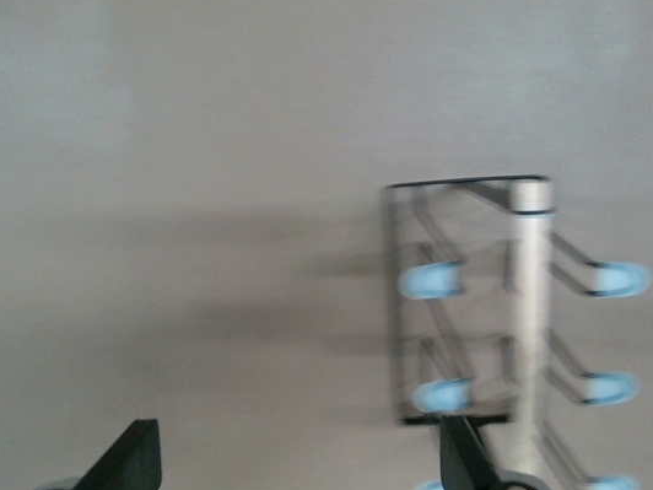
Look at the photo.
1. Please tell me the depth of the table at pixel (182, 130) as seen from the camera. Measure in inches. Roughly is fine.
The camera is 16in from the table at pixel (182, 130).
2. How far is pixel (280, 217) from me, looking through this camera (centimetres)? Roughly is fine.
42cm or so.
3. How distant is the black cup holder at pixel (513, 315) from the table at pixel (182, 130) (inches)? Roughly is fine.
Around 13in.
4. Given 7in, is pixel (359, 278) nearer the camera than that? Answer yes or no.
no
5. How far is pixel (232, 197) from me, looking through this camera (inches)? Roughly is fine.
Somewhere near 17in.
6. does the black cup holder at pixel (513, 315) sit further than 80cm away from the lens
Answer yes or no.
no
